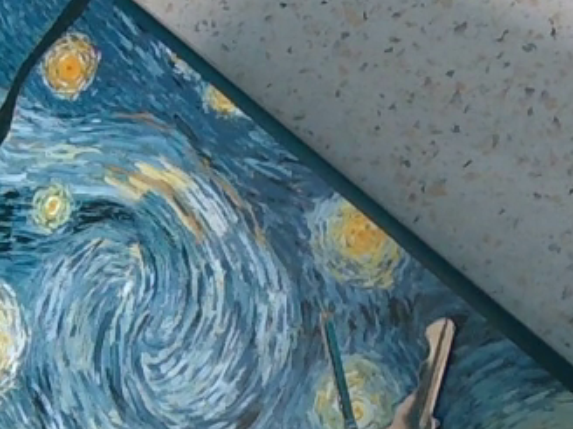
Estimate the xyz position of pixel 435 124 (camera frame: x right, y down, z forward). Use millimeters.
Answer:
(40, -24, 183)

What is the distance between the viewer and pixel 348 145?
19.2 centimetres

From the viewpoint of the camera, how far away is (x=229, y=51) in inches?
8.44

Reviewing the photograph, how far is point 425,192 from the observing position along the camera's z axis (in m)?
0.180

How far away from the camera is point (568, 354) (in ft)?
0.517

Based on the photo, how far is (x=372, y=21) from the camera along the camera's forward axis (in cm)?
19.6

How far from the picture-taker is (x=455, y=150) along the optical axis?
0.588ft

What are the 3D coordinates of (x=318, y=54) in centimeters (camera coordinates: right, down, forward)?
(1.0, -4.6, 20.1)

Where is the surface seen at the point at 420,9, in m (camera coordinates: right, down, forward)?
(0.037, -0.057, 0.191)

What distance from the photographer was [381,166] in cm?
18.7

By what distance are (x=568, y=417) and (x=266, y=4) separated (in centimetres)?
14.5

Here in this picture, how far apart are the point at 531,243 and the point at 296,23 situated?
95 mm

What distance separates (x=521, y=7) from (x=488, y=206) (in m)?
0.054

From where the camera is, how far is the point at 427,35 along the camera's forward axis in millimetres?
188

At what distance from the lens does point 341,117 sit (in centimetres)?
19.5
